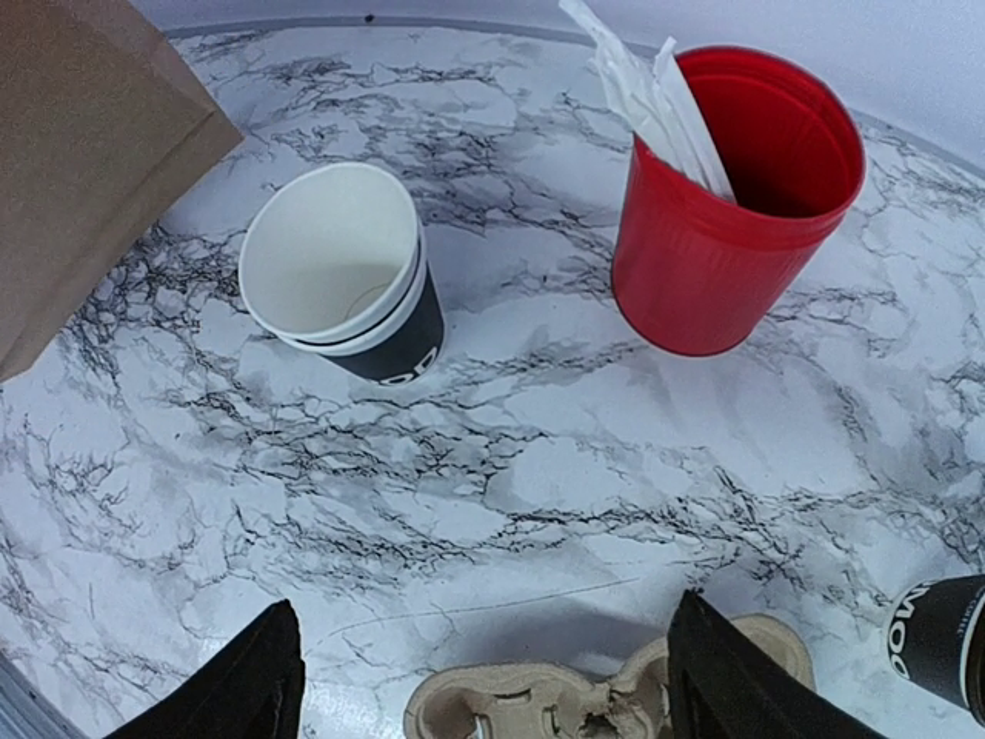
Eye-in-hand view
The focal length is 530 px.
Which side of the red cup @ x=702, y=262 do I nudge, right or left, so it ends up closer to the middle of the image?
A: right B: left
A
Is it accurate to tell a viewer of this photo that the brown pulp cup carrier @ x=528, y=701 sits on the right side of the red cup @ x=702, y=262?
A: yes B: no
B
